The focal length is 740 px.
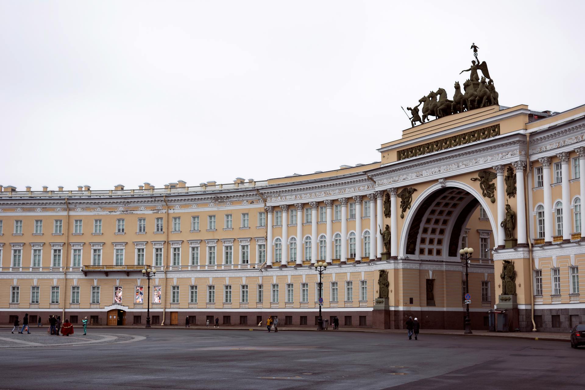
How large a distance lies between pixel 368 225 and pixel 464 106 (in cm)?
1591

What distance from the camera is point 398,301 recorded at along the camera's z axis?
64625 mm

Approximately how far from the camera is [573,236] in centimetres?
4972

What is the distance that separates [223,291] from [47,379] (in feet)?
199

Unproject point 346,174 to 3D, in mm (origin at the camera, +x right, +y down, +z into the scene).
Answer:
(5228, -2029, 71812)

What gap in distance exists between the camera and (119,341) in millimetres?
42094

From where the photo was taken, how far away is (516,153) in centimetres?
5378

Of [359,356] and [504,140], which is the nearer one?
[359,356]

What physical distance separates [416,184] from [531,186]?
39.6ft

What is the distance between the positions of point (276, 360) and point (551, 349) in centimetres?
1430

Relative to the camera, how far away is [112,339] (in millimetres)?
43750

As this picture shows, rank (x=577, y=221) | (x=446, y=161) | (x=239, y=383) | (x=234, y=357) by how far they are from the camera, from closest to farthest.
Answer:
(x=239, y=383)
(x=234, y=357)
(x=577, y=221)
(x=446, y=161)

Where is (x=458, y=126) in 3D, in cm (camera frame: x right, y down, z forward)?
(1318, -543, 5869)

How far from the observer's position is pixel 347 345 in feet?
121

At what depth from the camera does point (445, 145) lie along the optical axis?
198 feet

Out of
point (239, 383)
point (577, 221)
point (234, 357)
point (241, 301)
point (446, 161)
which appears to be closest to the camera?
point (239, 383)

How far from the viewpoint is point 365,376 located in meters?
21.0

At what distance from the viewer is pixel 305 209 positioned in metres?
76.2

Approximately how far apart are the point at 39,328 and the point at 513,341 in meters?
47.7

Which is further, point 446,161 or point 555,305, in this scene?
point 446,161

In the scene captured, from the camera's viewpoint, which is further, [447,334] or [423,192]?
[423,192]

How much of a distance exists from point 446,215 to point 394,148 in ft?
25.7

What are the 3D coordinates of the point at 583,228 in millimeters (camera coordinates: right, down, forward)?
(19255, 2189, 48906)
